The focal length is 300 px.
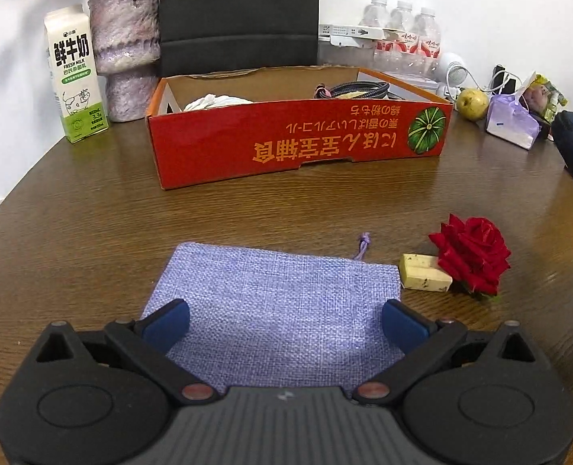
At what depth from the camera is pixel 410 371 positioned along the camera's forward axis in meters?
0.066

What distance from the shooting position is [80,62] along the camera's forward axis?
32.4 cm

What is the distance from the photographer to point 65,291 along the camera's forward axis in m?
0.161

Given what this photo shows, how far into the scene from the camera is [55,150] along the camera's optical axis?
0.367 m

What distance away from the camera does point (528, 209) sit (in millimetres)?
252

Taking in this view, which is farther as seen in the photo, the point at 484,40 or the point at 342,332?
the point at 484,40

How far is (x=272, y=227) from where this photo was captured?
8.55 inches

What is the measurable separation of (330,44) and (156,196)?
380 mm

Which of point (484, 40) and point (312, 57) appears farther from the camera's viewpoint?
point (484, 40)

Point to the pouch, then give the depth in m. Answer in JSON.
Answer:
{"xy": [276, 308], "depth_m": 0.156}

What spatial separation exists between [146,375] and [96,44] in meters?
0.502

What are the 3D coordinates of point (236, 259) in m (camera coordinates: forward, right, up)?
(0.183, -0.031, -0.017)

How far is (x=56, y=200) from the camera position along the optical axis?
250 mm

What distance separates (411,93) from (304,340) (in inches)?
14.12

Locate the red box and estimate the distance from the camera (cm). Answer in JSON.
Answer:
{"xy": [296, 139], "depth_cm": 26.2}

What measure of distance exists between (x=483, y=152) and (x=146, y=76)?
54.4cm

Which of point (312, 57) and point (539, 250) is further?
point (312, 57)

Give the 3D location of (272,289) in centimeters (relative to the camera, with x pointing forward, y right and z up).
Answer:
(16.6, -0.8, -3.2)

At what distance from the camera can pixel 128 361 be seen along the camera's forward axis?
73mm
